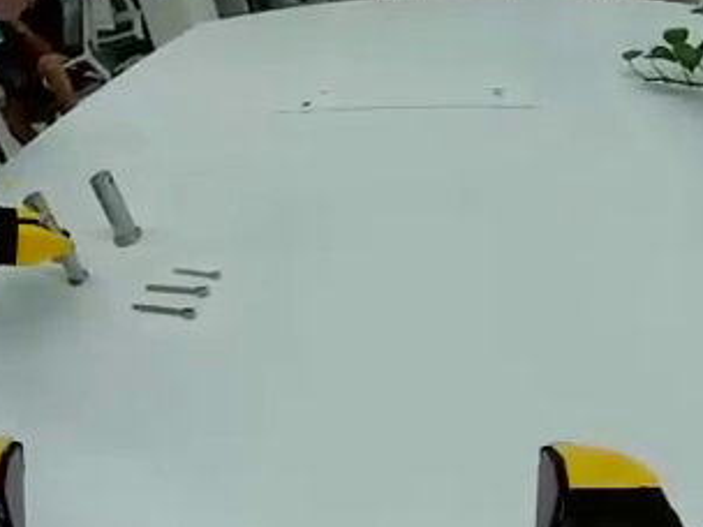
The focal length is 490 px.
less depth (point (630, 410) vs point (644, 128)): point (630, 410)
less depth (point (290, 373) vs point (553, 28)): point (290, 373)
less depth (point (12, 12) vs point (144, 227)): point (144, 227)
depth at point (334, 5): 975 millimeters
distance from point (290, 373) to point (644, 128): 409 millimeters
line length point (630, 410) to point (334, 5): 1006 millimeters
